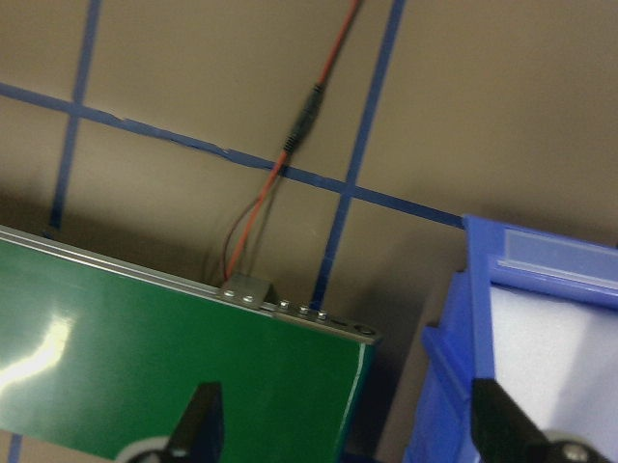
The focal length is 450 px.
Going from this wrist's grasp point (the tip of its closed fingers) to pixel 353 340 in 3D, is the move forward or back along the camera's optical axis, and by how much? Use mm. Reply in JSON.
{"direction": "forward", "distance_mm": 163}

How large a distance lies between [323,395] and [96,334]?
0.573ft

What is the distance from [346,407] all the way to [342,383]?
20 millimetres

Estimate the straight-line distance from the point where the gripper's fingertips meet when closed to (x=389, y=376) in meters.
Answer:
0.26

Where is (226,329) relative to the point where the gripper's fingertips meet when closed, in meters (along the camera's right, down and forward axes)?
(-0.075, 0.014, 0.167)

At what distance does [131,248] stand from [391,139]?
24.2 cm

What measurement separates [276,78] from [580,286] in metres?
0.28

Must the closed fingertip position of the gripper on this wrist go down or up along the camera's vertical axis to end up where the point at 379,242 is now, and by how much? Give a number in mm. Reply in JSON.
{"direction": "up", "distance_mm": 48}

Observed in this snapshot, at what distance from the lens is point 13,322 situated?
1.089ft

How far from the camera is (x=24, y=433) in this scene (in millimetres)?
344

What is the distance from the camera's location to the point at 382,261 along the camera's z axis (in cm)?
38.4

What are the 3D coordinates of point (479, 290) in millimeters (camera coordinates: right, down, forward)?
(109, 41, 295)

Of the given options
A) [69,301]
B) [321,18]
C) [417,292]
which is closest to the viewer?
[69,301]

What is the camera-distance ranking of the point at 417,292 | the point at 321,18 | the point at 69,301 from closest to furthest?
the point at 69,301
the point at 321,18
the point at 417,292

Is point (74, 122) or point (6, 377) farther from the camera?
point (74, 122)

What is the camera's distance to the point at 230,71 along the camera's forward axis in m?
0.36

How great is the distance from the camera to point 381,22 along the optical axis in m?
0.35

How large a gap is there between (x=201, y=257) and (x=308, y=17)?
0.22m

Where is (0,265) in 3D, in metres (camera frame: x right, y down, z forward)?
(-0.231, 0.027, 0.326)

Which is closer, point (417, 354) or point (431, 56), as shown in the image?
point (431, 56)

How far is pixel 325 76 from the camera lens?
36.0 cm

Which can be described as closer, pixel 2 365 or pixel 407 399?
pixel 2 365

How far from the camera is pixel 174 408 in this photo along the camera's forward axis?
33.8 cm

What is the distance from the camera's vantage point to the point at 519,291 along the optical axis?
35.6cm

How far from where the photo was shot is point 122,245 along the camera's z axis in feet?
1.28

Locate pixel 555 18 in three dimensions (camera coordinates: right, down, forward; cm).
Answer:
(18.8, -16.4, 34.6)

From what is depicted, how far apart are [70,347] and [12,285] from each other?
62 millimetres
